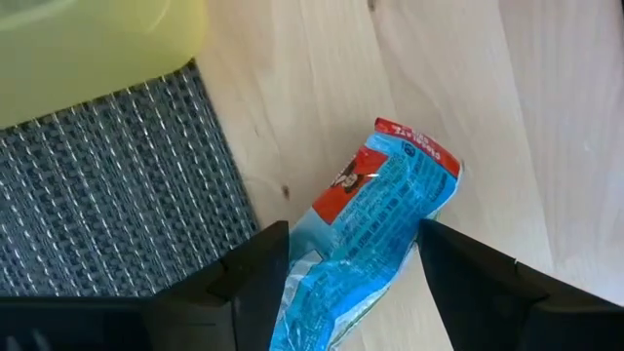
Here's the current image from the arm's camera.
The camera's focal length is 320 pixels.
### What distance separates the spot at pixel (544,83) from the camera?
approx. 4.7 inches

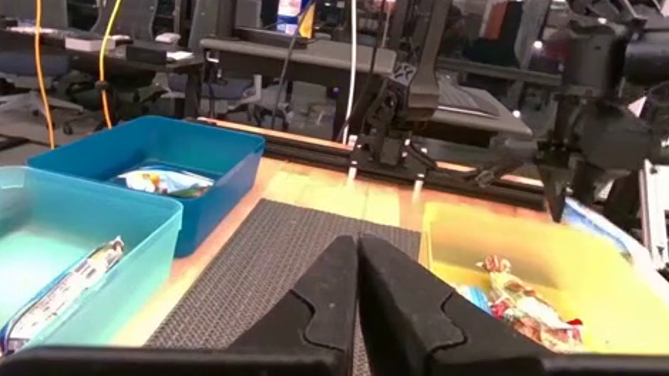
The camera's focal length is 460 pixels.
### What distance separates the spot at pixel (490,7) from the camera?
approx. 137.4 inches

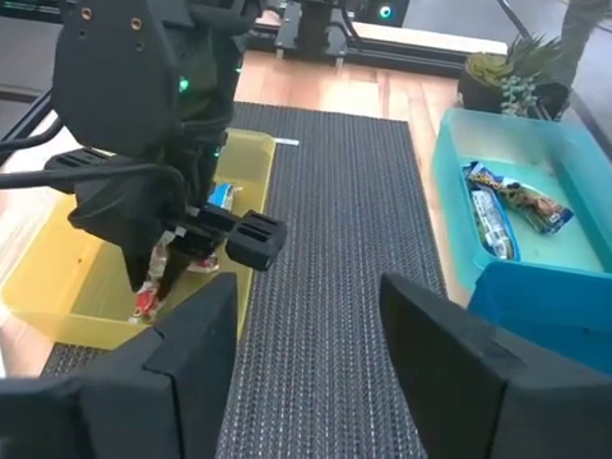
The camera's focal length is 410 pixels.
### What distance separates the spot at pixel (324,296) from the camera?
approx. 15.9 inches

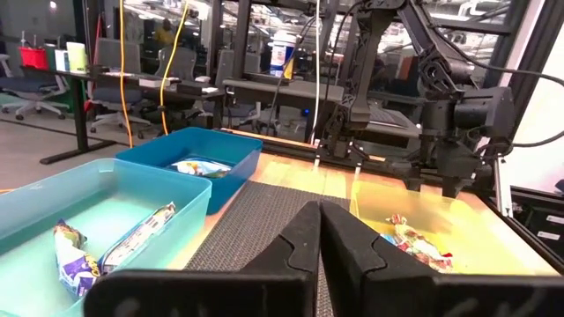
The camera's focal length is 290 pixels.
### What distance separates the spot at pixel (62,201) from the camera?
approx. 14.4 inches

